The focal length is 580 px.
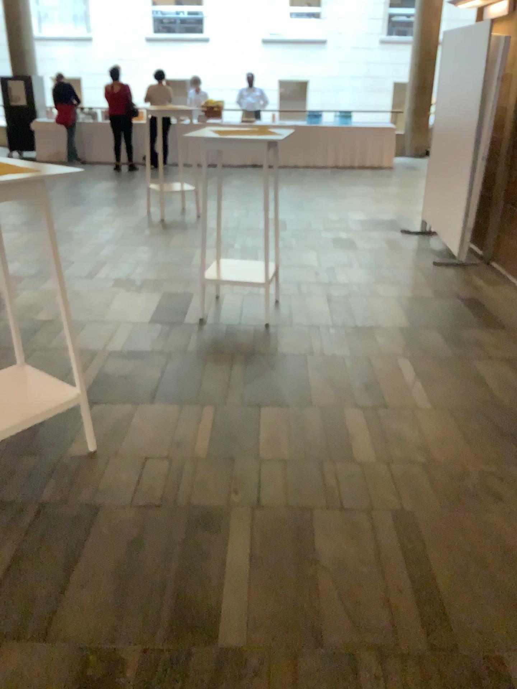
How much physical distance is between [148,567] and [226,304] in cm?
244

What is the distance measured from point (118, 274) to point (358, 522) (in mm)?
3263

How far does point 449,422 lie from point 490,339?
1128mm

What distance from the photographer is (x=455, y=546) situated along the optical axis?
2041mm

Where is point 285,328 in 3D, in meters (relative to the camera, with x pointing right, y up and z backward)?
(0.17, 0.09, -3.81)

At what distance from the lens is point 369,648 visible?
1667 millimetres

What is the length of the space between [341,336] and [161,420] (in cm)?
142

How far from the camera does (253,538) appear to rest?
6.80 ft

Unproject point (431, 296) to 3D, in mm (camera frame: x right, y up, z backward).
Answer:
(1300, 353, -4406)

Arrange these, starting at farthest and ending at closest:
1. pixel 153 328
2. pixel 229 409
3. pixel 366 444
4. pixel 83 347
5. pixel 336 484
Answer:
pixel 153 328 > pixel 83 347 > pixel 229 409 > pixel 366 444 > pixel 336 484

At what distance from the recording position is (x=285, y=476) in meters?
2.40

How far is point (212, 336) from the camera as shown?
12.0 feet

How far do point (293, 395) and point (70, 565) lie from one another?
143 centimetres

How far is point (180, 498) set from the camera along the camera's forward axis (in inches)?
89.2

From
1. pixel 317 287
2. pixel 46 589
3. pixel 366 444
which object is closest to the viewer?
pixel 46 589

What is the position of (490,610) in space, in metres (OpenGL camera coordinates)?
(0.71, -0.83, -1.80)

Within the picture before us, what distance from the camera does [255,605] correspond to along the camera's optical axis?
5.92 feet

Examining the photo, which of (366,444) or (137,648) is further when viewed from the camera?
(366,444)

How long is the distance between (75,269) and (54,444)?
2.64 metres

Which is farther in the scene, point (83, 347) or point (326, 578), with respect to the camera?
point (83, 347)

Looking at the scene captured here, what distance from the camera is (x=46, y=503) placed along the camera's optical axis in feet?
7.31

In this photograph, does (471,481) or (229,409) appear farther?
(229,409)

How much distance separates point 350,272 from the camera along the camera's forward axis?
4879 millimetres
